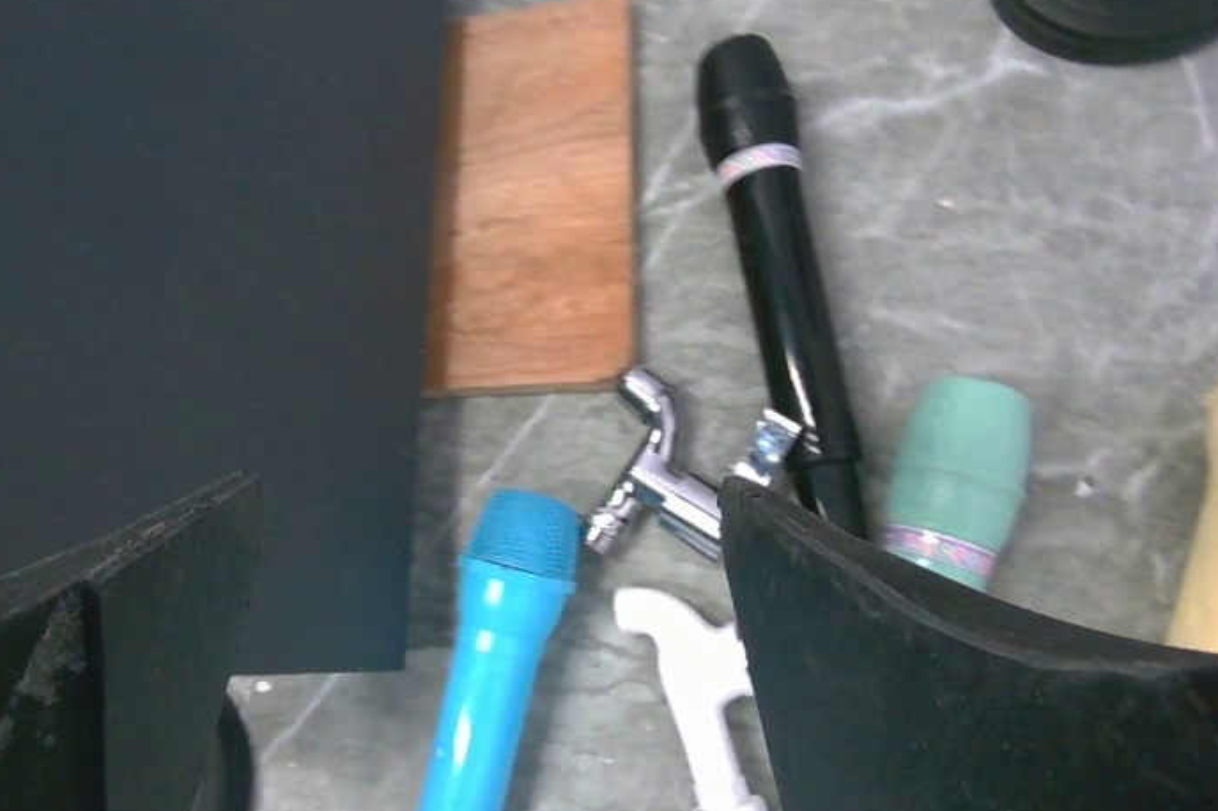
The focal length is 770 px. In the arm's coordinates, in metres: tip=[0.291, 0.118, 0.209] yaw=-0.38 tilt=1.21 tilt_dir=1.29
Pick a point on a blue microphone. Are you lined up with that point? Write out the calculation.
Blue microphone: pixel (517, 565)
Going straight down, the gripper lands at: (634, 580)
Error right in the picture ≈ -0.039 m
Error up in the picture ≈ 0.003 m
Picture right, in the arm's axes = (cos(yaw), sin(yaw)) = (cos(-0.38), sin(-0.38)) = (0.929, -0.371)
Picture up, in the arm's axes = (-sin(yaw), cos(yaw)) = (0.371, 0.929)
Move = error right × picture right + error up × picture up = -0.039 × (0.929, -0.371) + 0.003 × (0.371, 0.929) = (-0.035, 0.017) m
Goal = tip + move = (0.291, 0.118) + (-0.035, 0.017) = (0.256, 0.135) m
Length of the move = √((-0.035)² + 0.017²) = 0.039 m
Lined up (within 0.02 m)? 0.039 ≥ 0.02, so no
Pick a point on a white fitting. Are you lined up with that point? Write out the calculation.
White fitting: pixel (700, 650)
Going straight down, the gripper lands at: (634, 580)
Error right in the picture ≈ 0.028 m
Error up in the picture ≈ -0.029 m
Picture right, in the arm's axes = (cos(yaw), sin(yaw)) = (cos(-0.38), sin(-0.38)) = (0.929, -0.371)
Picture up, in the arm's axes = (-sin(yaw), cos(yaw)) = (0.371, 0.929)
Move = error right × picture right + error up × picture up = 0.028 × (0.929, -0.371) + (-0.029) × (0.371, 0.929) = (0.015, -0.037) m
Goal = tip + move = (0.291, 0.118) + (0.015, -0.037) = (0.306, 0.081) m
Length of the move = √(0.015² + (-0.037)²) = 0.040 m
Lined up (within 0.02 m)? 0.040 ≥ 0.02, so no
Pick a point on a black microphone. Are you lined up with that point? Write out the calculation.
Black microphone: pixel (746, 107)
Going straight down, the gripper lands at: (634, 580)
Error right in the picture ≈ 0.066 m
Error up in the picture ≈ 0.201 m
Picture right, in the arm's axes = (cos(yaw), sin(yaw)) = (cos(-0.38), sin(-0.38)) = (0.929, -0.371)
Picture up, in the arm's axes = (-sin(yaw), cos(yaw)) = (0.371, 0.929)
Move = error right × picture right + error up × picture up = 0.066 × (0.929, -0.371) + 0.201 × (0.371, 0.929) = (0.136, 0.162) m
Goal = tip + move = (0.291, 0.118) + (0.136, 0.162) = (0.427, 0.280) m
Length of the move = √(0.136² + 0.162²) = 0.212 m
Lined up (within 0.02 m)? 0.212 ≥ 0.02, so no
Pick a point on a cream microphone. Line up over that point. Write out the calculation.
Cream microphone: pixel (1215, 602)
Going straight down, the gripper lands at: (634, 580)
Error right in the picture ≈ 0.198 m
Error up in the picture ≈ -0.015 m
Picture right, in the arm's axes = (cos(yaw), sin(yaw)) = (cos(-0.38), sin(-0.38)) = (0.929, -0.371)
Picture up, in the arm's axes = (-sin(yaw), cos(yaw)) = (0.371, 0.929)
Move = error right × picture right + error up × picture up = 0.198 × (0.929, -0.371) + (-0.015) × (0.371, 0.929) = (0.178, -0.087) m
Goal = tip + move = (0.291, 0.118) + (0.178, -0.087) = (0.469, 0.031) m
Length of the move = √(0.178² + (-0.087)²) = 0.198 m
Lined up before moving (within 0.02 m)? 0.198 ≥ 0.02, so no
